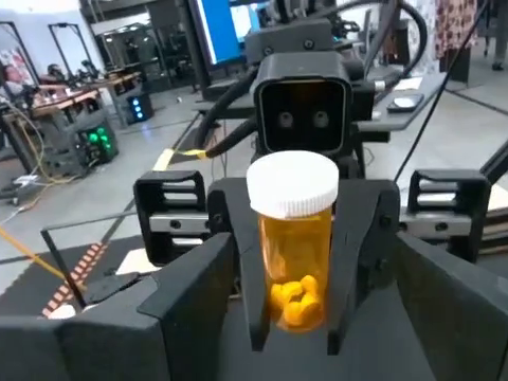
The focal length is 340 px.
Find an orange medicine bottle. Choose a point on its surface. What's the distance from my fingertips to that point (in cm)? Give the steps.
Where the fingertips would meet: pixel (310, 253), depth ~ 11.0 cm
Orange medicine bottle: pixel (291, 176), depth ~ 9.6 cm
Ahead = object depth - fingertip depth = 9.6 - 11.0 = -1.4 cm
Right of the fingertips ~ -0.7 cm
Down from the fingertips ~ -2.4 cm
Distance = sqrt(ahead**2 + right**2 + down**2) = sqrt((-1.4)**2 + (-0.7)**2 + (-2.4)**2) = 2.9 cm
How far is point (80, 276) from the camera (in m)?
2.160
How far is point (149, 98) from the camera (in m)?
5.304
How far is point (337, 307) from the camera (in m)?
0.114
